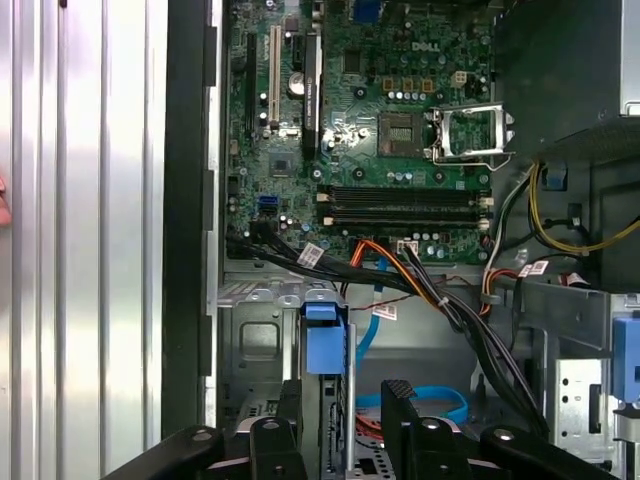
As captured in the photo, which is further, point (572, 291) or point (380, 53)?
point (380, 53)

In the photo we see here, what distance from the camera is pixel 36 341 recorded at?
36.9cm

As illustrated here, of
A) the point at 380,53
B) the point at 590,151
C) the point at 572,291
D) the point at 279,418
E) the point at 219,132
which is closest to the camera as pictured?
the point at 279,418

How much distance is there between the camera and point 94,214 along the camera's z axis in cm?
37.2

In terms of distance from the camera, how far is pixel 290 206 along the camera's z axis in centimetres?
36.2

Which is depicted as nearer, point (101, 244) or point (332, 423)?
point (332, 423)

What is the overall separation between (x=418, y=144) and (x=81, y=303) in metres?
0.350

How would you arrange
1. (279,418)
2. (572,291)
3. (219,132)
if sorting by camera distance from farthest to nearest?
(572,291) → (219,132) → (279,418)

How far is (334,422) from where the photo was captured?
0.229 meters

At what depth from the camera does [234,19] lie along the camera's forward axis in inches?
14.17

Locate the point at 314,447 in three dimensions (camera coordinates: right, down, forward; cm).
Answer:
(-0.2, 11.7, 22.8)

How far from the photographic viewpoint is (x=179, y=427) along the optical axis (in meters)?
0.202

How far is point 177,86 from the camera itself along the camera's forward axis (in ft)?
0.662

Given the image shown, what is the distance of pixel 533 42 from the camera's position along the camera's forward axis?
32.2cm

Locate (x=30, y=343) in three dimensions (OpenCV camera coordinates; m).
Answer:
(-0.270, 0.092, 0.368)

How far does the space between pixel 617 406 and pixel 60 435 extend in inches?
17.68

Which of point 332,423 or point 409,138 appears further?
point 409,138

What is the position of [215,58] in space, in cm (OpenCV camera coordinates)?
(-5.5, -10.0, 20.9)

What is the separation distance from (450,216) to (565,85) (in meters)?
0.133

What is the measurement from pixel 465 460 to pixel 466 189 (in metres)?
0.316

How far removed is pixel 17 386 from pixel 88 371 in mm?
66

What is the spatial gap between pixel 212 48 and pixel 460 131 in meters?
0.251

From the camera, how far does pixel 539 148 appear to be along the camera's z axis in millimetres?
314
